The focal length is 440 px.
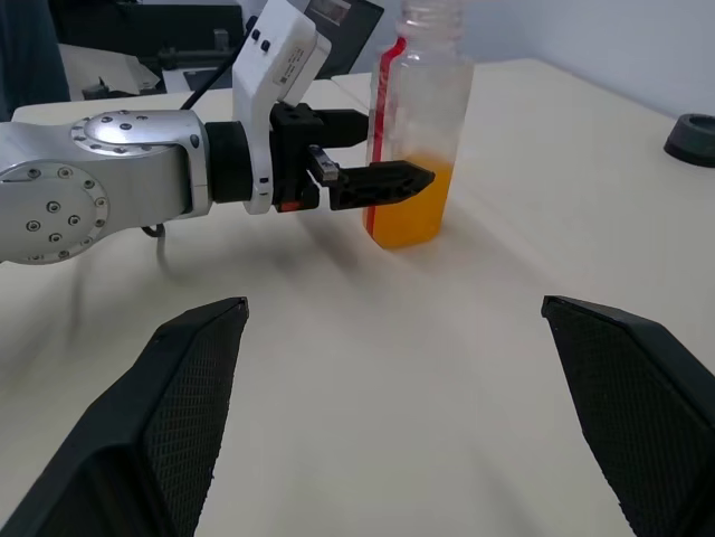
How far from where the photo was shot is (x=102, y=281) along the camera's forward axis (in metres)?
0.29

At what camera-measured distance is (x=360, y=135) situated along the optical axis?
1.036 ft

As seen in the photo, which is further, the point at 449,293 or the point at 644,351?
the point at 449,293

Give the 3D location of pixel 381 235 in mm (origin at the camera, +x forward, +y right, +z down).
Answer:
(340, 24, -25)

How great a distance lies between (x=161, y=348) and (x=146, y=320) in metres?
0.22

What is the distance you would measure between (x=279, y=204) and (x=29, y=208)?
135 mm

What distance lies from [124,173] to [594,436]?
0.24 meters

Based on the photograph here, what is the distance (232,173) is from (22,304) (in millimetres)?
159

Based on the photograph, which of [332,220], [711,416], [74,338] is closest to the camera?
[711,416]

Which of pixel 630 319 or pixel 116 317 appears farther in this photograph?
pixel 116 317

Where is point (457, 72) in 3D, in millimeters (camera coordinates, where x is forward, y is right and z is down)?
(281, 69, -125)

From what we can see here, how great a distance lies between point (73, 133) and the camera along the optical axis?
233 mm

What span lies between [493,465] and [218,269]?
211 mm

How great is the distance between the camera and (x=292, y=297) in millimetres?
293

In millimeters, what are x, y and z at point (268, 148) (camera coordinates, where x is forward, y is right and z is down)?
(263, -48, -71)

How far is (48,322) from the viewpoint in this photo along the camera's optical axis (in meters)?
0.27

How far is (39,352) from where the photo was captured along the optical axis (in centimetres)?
25.0

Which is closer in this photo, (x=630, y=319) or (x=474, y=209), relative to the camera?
(x=630, y=319)

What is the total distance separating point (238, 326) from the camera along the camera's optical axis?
0.10 m

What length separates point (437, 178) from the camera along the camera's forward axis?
1.055 ft

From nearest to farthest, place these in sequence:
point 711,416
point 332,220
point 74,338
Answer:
point 711,416, point 74,338, point 332,220

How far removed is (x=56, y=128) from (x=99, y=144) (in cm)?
2.7

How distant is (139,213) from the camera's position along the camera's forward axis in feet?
0.82
